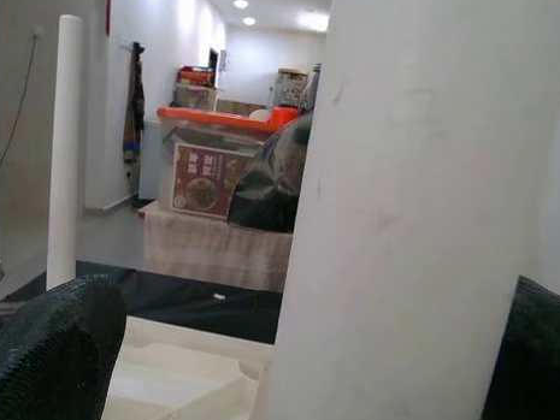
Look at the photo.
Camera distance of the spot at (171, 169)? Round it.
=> approximately 136 cm
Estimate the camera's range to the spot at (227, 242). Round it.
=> approximately 133 cm
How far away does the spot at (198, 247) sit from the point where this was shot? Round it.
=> approximately 135 cm
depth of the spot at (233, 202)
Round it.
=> approximately 133 cm
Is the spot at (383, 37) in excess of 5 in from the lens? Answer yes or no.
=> no
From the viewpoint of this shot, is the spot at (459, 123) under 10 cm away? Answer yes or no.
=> yes
